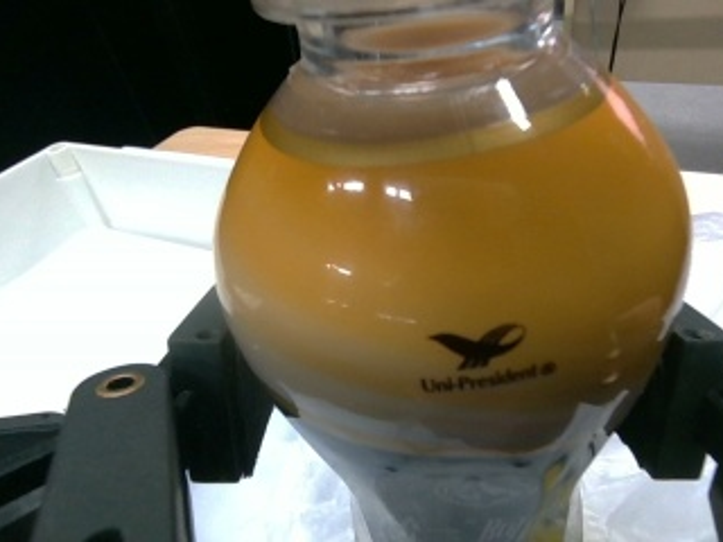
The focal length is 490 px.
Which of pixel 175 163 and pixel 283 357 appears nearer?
pixel 283 357

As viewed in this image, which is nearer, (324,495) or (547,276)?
(547,276)

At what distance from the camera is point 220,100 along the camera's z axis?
1.503 meters

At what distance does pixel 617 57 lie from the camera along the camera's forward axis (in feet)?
4.087

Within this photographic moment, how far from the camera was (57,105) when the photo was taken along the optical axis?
116.9 cm

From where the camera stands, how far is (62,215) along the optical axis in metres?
0.457

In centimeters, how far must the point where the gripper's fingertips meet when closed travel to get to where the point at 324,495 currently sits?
17.4

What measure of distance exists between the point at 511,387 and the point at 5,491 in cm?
6.8

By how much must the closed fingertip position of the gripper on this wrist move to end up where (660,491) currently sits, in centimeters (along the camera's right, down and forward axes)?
(11.9, 9.2, 10.1)

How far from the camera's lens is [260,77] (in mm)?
1535

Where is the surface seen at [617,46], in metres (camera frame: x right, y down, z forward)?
(0.675, -0.592, 1.234)

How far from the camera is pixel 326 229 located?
0.062 metres

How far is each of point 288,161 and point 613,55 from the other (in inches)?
57.97

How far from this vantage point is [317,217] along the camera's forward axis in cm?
6.3

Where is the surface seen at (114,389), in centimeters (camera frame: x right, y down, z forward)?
(-3.6, 1.7, 7.4)

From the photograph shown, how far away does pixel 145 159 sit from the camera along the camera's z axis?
0.412 meters

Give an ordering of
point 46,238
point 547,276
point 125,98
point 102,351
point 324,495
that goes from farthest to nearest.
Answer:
point 125,98 → point 46,238 → point 102,351 → point 324,495 → point 547,276

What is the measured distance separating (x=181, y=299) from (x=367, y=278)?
0.364 m

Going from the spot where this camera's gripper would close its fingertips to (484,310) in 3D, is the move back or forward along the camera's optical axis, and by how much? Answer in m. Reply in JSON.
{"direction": "back", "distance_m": 0.054}

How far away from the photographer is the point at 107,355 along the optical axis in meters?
0.363

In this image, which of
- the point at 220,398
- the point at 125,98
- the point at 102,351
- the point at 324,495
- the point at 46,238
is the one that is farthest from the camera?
the point at 125,98

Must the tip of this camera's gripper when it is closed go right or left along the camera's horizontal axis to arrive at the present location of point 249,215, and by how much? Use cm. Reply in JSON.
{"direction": "left", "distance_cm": 3.3}

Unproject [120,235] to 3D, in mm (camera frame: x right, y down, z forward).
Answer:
(-227, -33, 483)

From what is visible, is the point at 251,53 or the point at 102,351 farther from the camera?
the point at 251,53

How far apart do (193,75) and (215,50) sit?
3.86 inches

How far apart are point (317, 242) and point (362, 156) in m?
0.012

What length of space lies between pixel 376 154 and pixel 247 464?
5.8 cm
